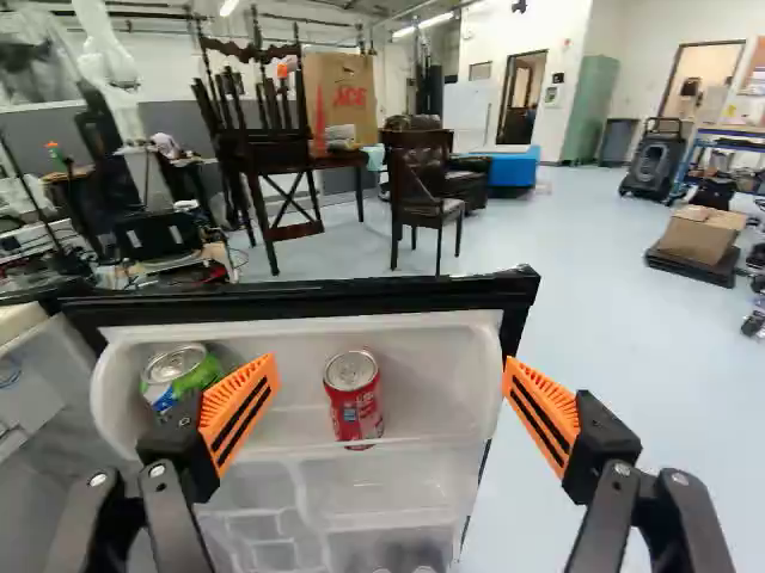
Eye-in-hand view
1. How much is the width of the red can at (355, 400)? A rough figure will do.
Looks like 0.05 m.
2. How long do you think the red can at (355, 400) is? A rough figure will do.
It's 0.09 m long.
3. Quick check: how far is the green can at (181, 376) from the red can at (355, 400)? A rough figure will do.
About 0.16 m, straight-line.
